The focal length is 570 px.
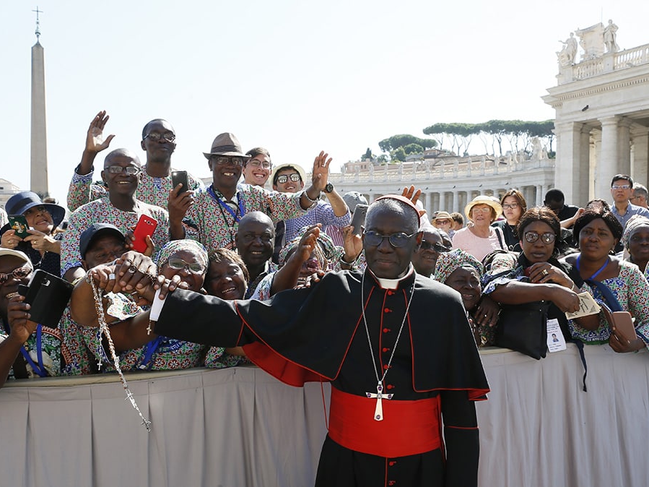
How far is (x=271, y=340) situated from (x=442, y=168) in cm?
5590

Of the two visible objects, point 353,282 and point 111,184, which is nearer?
point 353,282

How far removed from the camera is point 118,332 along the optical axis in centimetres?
257

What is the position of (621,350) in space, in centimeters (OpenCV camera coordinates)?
(182, 66, 351)

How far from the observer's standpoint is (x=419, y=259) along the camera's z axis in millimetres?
3740

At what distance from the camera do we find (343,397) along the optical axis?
2.50 meters

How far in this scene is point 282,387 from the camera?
3023 millimetres

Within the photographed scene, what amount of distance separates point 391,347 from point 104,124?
3214 millimetres

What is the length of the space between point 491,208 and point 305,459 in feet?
15.5

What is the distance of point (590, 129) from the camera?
2725 centimetres

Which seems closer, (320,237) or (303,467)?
(303,467)

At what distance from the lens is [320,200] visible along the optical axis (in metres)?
5.62

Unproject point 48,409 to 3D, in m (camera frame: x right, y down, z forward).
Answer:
(-1.29, 0.78, 2.62)

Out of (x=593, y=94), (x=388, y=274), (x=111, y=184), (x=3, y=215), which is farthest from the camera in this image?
(x=593, y=94)

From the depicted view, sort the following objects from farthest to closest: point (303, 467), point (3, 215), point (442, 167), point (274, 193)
point (442, 167)
point (3, 215)
point (274, 193)
point (303, 467)

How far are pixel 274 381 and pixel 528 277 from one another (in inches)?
64.4

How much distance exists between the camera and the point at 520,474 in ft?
11.2

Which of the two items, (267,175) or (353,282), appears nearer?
(353,282)

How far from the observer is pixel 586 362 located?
3.61 m

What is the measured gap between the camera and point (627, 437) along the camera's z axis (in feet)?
12.1

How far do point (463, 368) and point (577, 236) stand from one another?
1979 mm

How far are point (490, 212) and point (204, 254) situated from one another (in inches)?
191

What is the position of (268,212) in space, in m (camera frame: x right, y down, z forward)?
(-0.44, -0.25, 4.47)
